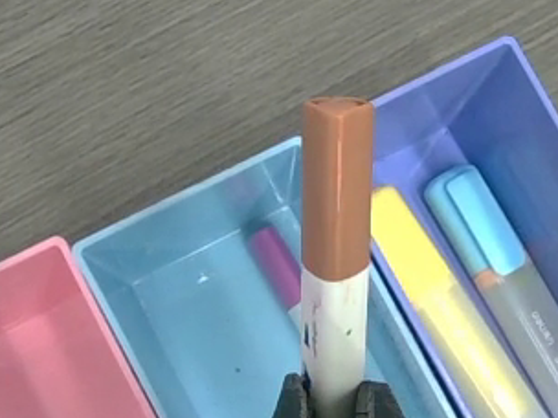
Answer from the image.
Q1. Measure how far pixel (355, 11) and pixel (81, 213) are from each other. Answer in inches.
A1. Looks like 5.3 inches.

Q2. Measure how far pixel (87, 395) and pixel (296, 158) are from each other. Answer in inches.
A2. Looks like 4.7 inches.

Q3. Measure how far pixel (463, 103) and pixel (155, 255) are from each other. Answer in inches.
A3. Looks like 4.9 inches.

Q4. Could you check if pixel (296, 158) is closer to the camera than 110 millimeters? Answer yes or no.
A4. no

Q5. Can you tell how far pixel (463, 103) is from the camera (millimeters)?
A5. Pixel (463, 103) sits about 265 millimeters away.

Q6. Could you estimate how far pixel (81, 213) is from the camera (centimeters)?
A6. 28.5 centimeters.

